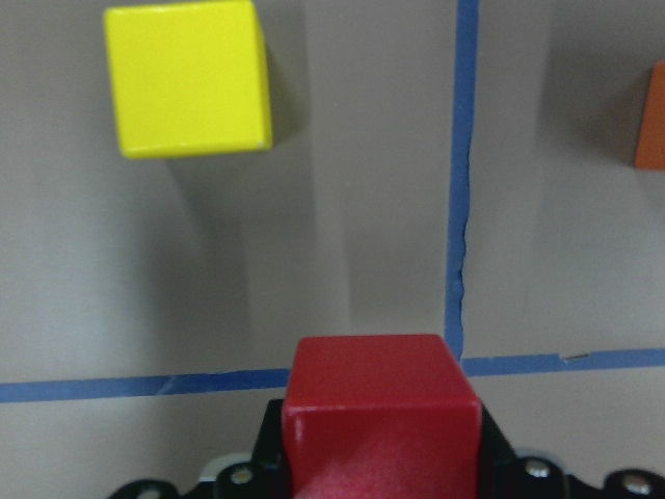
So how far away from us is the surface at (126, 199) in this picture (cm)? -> 21cm.
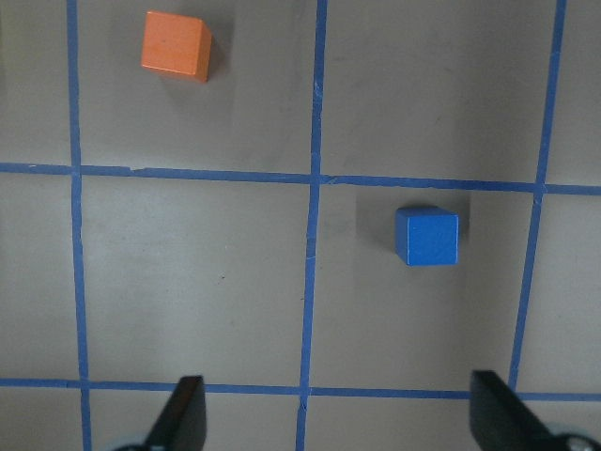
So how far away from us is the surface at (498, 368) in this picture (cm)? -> 49cm.
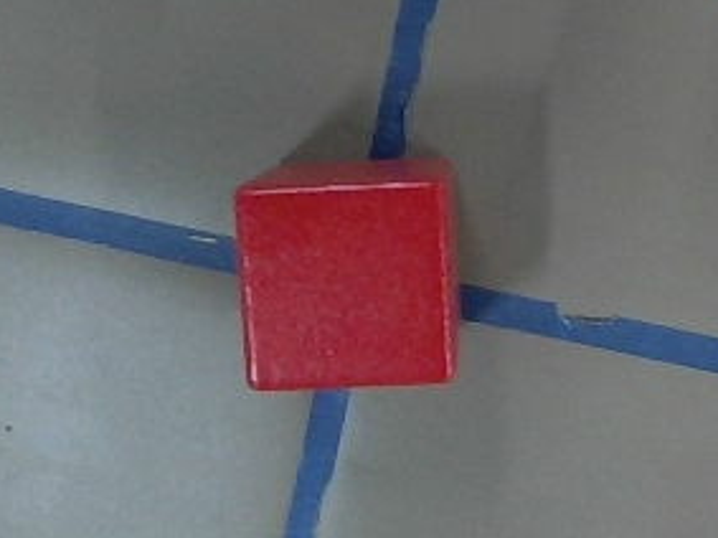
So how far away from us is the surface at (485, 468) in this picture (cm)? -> 33cm.
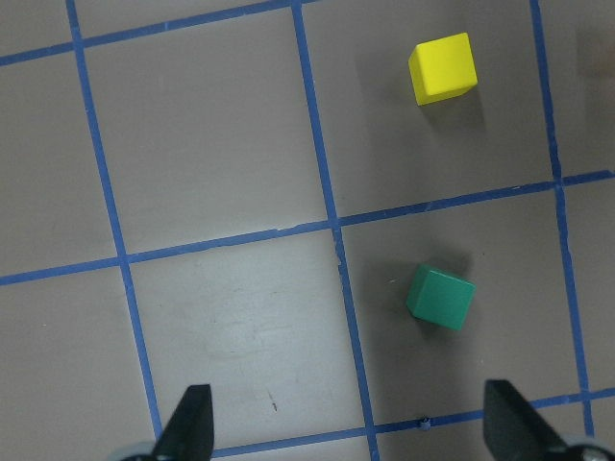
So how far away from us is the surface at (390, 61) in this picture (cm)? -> 47cm.
